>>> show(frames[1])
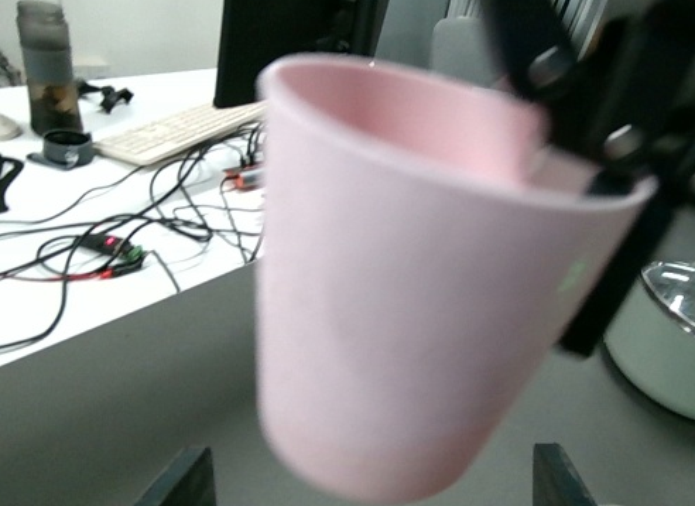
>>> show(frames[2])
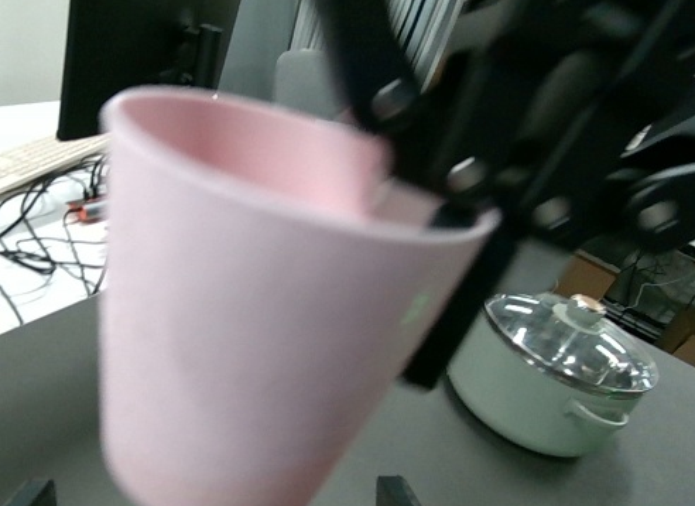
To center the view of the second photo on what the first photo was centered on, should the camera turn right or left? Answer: left
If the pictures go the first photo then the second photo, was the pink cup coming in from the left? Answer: no
